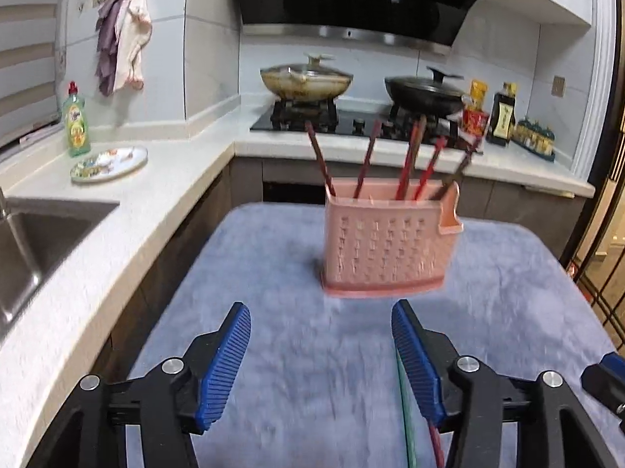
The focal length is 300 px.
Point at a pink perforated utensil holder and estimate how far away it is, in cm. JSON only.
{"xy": [385, 245], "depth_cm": 36.9}
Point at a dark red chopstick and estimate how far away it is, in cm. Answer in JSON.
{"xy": [327, 178], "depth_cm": 36.9}
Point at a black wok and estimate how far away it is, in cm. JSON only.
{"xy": [426, 96], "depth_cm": 88.4}
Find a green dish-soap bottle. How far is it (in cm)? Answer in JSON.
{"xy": [72, 112], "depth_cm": 60.2}
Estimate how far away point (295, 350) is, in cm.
32.9
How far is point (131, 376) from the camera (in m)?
0.267
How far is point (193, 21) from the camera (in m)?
0.650
